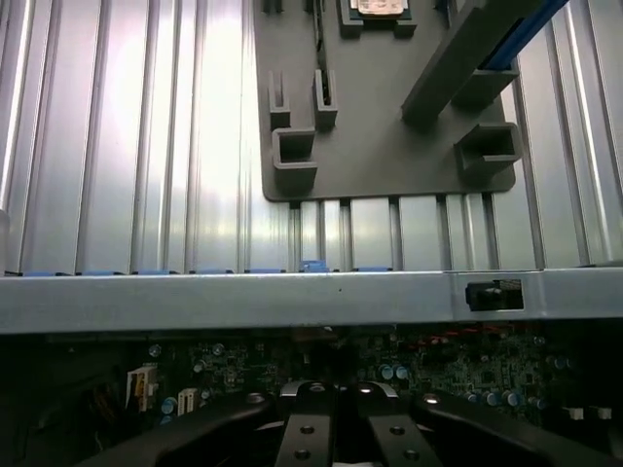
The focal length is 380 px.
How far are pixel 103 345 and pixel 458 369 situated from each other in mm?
230

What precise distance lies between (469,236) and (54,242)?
1.062 feet

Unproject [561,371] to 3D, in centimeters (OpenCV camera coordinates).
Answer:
(18.1, 9.6, 27.3)

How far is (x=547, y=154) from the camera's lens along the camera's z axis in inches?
13.15

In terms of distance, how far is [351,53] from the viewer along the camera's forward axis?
33.0cm

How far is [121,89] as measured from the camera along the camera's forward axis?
0.318 meters

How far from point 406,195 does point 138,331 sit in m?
0.245

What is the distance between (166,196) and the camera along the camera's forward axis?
0.301 m

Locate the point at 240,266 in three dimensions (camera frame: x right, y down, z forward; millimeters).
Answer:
(-53, 21, 294)

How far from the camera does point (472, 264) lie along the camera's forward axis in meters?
0.307

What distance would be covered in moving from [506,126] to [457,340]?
0.530 ft

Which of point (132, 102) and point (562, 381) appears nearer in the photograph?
point (562, 381)

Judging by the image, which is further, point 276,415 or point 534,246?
point 534,246

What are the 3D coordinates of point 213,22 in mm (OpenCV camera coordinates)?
(-87, -193, 341)

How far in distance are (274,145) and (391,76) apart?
5.26 inches

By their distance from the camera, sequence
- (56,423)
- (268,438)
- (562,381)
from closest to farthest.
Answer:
1. (268,438)
2. (56,423)
3. (562,381)

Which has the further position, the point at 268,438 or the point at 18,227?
the point at 18,227

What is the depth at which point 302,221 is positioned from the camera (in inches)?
12.02

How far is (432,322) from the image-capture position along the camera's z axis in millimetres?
123

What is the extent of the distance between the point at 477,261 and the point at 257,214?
0.180 meters

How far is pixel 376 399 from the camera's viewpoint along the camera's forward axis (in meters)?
0.104

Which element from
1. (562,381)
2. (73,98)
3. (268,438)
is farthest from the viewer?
(73,98)

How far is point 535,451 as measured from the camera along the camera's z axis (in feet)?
0.254
